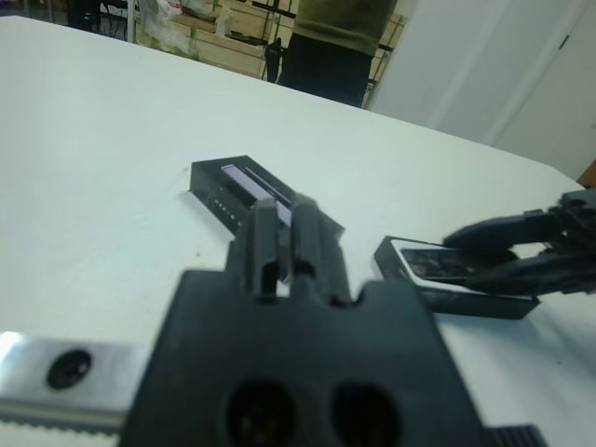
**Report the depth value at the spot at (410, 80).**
2.328 m

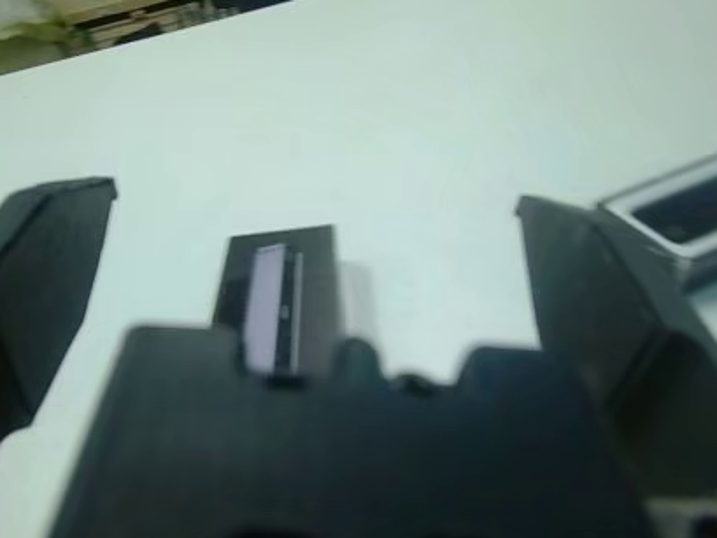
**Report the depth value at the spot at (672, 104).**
0.343 m

